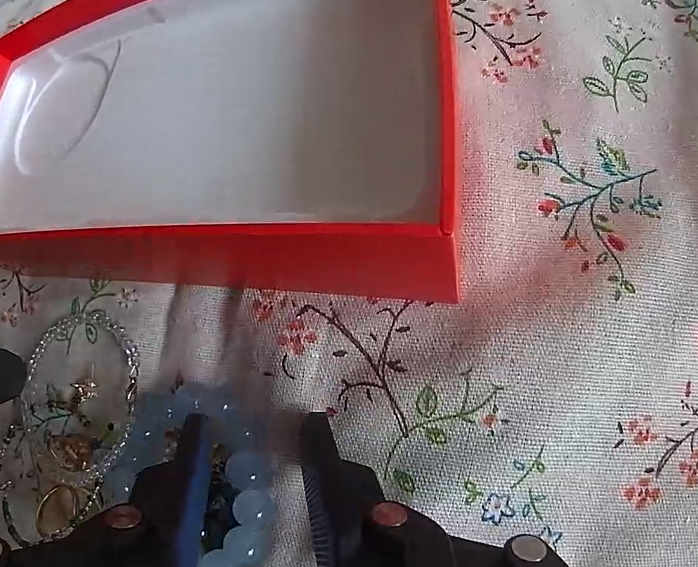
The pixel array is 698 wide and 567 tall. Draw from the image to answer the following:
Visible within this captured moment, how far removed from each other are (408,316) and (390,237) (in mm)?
54

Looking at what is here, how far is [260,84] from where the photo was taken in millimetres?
110

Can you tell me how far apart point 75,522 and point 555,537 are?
16.0cm

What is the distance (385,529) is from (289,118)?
9.0 cm

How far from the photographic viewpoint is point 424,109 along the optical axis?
0.091 m

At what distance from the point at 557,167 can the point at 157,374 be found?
0.143m

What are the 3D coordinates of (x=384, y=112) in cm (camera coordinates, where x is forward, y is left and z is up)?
(9.4, -0.8, 3.6)

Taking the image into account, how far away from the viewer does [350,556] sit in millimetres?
71

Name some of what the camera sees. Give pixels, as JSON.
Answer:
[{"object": "red box", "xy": [197, 261]}, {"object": "pale blue bead bracelet", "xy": [236, 502]}]

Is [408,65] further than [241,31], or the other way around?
[241,31]

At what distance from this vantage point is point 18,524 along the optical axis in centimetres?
13.5

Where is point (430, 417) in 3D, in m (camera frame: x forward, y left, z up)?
(0.112, -0.021, -0.033)

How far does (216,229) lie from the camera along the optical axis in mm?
81

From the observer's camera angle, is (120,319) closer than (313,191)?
No

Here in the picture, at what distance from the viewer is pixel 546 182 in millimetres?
125

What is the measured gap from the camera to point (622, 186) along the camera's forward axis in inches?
4.70

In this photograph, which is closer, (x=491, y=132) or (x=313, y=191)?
(x=313, y=191)

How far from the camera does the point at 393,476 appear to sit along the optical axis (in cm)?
11.1
